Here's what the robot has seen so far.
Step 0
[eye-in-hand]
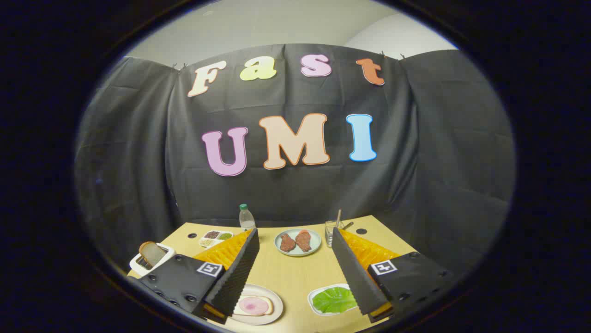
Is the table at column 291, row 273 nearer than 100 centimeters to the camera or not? Yes
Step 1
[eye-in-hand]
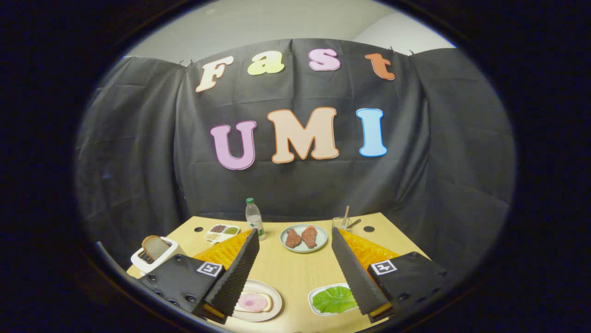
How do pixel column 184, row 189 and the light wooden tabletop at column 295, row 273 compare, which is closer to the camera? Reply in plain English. Should be the light wooden tabletop at column 295, row 273.
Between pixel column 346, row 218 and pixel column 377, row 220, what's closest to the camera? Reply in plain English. Pixel column 346, row 218, I think.
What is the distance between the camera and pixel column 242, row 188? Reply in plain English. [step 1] I'd estimate 86.0 centimeters.
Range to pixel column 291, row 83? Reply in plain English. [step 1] 74.3 centimeters, roughly.
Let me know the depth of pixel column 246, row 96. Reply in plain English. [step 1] Approximately 76.2 centimeters.
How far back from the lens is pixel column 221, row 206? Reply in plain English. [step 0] About 84.5 centimeters from the camera.
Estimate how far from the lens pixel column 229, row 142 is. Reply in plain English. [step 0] I'd say 80.2 centimeters.
